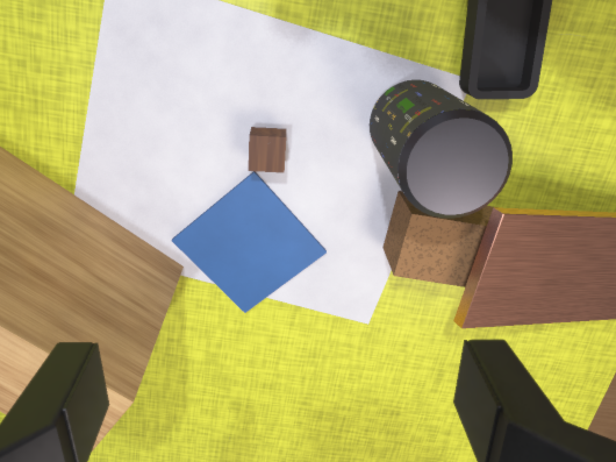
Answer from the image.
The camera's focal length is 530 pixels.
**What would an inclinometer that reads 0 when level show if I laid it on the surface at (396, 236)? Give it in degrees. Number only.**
90

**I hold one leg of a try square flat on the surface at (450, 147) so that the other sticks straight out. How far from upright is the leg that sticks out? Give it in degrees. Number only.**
0

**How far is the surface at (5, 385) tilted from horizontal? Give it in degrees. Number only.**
0

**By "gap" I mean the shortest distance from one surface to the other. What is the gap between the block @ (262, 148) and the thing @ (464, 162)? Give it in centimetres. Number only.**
6.5

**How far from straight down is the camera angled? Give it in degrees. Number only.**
24

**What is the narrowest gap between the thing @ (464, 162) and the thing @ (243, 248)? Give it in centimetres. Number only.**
8.7

